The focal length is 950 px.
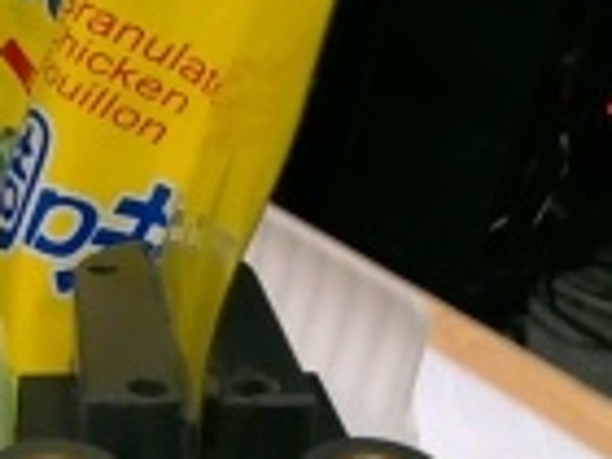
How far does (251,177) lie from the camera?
0.093 m

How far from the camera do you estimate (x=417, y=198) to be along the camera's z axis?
66.94 inches

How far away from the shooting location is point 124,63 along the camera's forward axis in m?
0.107

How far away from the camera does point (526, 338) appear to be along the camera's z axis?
1779 millimetres

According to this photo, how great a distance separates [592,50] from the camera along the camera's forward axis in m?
1.759

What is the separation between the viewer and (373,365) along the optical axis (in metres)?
0.350

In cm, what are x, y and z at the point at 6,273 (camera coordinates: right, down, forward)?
(-4.1, 0.6, 12.5)

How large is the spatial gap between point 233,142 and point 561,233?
1.897m

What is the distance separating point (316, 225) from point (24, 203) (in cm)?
168.4

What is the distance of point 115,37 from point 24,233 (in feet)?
0.099

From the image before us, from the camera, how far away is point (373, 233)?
175.7 cm

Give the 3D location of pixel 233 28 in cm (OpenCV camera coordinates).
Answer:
(-0.8, -2.0, 9.8)

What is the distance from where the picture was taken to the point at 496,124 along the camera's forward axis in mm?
1609

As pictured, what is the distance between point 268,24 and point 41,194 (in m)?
0.042

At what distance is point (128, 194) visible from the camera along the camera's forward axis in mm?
112

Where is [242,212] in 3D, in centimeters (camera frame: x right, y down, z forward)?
(-0.6, -0.2, 9.3)

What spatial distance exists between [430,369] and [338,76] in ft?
4.214
